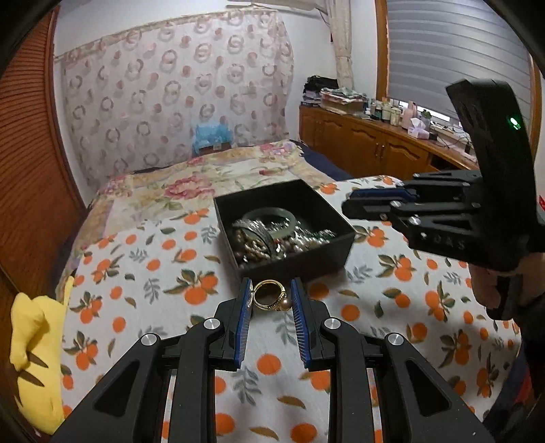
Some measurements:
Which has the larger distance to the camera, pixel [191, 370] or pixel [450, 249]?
Pixel [450, 249]
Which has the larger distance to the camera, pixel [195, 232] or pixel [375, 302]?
Pixel [195, 232]
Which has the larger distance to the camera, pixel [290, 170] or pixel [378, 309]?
Pixel [290, 170]
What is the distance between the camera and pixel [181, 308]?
20.2 centimetres
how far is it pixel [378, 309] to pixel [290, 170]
102.5 centimetres
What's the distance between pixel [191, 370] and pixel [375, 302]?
21.3 centimetres
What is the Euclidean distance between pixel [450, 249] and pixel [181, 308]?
24.2 centimetres
